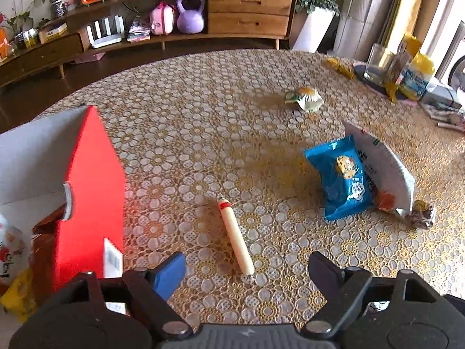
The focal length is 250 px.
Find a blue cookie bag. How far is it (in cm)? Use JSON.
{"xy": [343, 179], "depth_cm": 23.7}
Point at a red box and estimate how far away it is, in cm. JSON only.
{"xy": [90, 188], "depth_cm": 16.0}
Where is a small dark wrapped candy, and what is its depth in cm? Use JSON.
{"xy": [421, 214], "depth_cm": 23.7}
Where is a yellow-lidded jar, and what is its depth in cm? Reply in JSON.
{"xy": [416, 74], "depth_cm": 38.0}
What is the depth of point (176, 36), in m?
1.251
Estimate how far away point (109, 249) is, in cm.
17.9
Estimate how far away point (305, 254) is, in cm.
23.1
